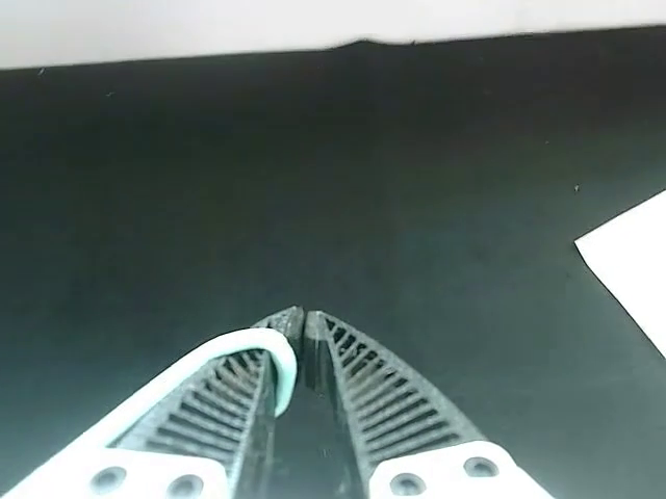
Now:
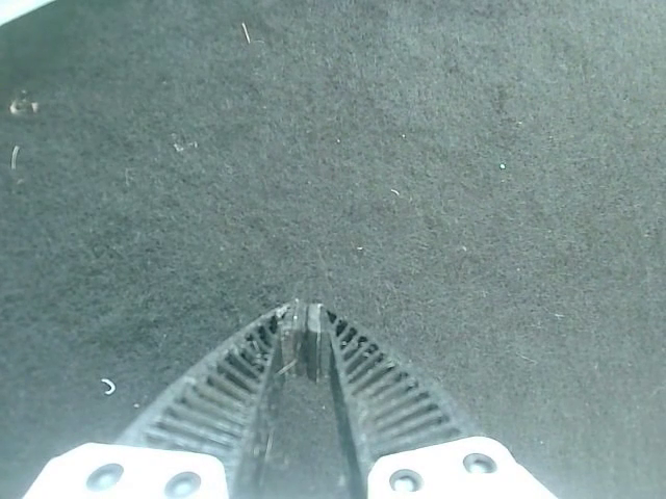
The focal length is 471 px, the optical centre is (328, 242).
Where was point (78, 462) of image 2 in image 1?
on the gripper
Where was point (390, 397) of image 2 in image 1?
moved
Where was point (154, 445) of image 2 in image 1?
on the gripper
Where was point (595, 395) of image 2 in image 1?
out of view
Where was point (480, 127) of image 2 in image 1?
hidden
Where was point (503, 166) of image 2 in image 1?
hidden
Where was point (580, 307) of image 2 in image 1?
out of view
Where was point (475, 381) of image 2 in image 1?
out of view
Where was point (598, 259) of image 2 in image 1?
out of view
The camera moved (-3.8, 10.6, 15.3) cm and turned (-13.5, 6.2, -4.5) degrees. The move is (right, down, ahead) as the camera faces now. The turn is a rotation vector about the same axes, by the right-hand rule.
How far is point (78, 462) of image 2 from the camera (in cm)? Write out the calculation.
In image 1: it moves with the camera, so can't triangulate
Depth: about 7.4 cm
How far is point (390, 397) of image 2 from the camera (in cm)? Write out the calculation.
In image 1: it moved, so can't triangulate
Depth: about 9.5 cm
